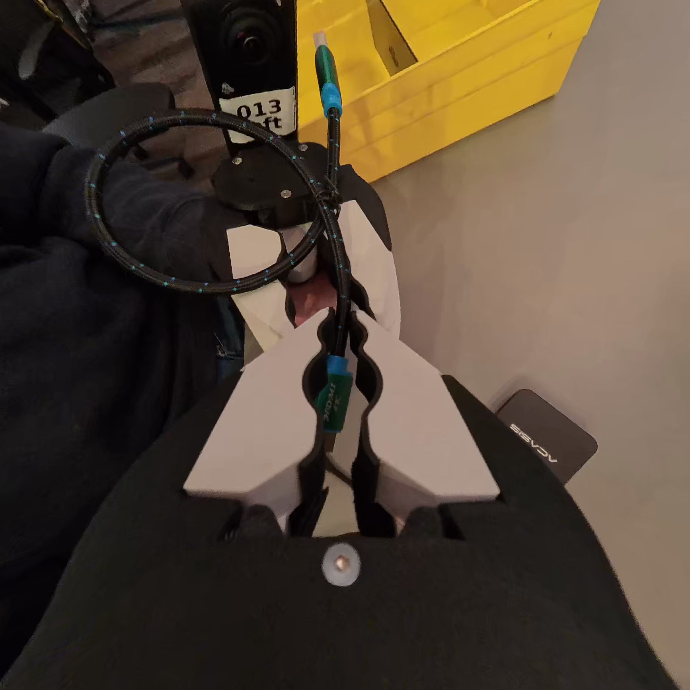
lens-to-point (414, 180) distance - 34.4 cm
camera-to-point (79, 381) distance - 26.5 cm
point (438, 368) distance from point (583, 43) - 37.2 cm
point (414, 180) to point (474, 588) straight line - 36.9 cm
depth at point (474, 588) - 4.8 cm
